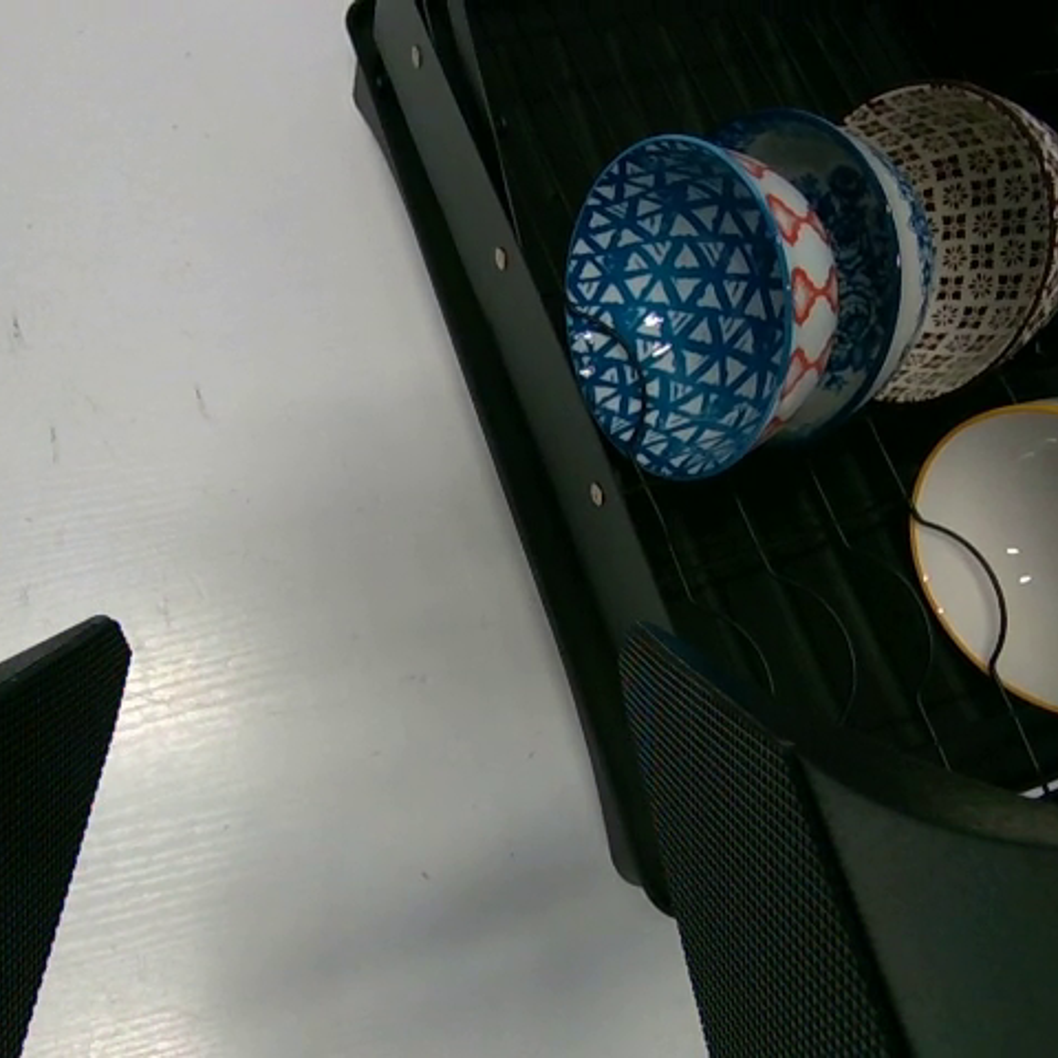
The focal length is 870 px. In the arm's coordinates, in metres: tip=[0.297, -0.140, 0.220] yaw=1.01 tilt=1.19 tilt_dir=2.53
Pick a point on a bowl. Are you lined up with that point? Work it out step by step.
Bowl: at (1017, 479)
Where the gripper would land if lowered vertically: (319, 734)
Error right in the image ≈ 0.250 m
Error up in the image ≈ 0.091 m
Image right, in the arm's axes = (cos(yaw), sin(yaw)) = (cos(1.01), sin(1.01)) = (0.532, 0.847)
Image up, in the arm's axes = (-sin(yaw), cos(yaw)) = (-0.847, 0.532)
Move = error right * image right + error up * image up = 0.250 * (0.532, 0.847) + 0.091 * (-0.847, 0.532) = (0.056, 0.260) m
New position = tip + move = (0.297, -0.140) + (0.056, 0.260) = (0.353, 0.120) m
Length of the move = sqrt(0.056^2 + 0.260^2) = 0.266 m
Lined up (within 0.02 m)? 0.266 >= 0.02, so no
